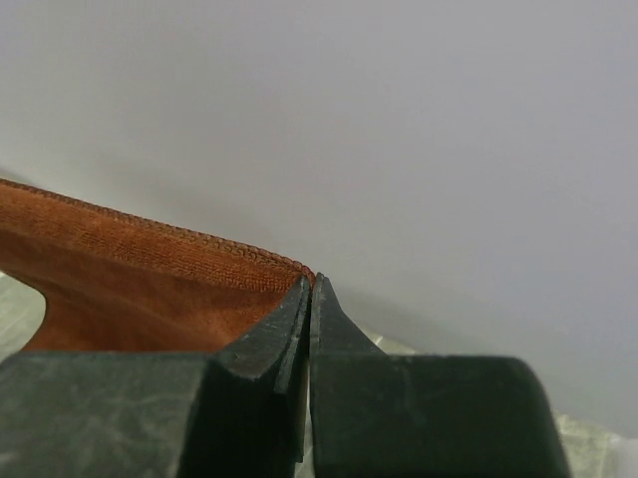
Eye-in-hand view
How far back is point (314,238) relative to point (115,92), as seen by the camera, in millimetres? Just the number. 75
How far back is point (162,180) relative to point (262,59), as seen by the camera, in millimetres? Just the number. 146
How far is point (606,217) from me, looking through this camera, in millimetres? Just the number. 254
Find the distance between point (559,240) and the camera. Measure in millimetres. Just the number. 282
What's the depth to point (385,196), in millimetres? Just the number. 305
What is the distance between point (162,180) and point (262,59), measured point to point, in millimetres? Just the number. 199
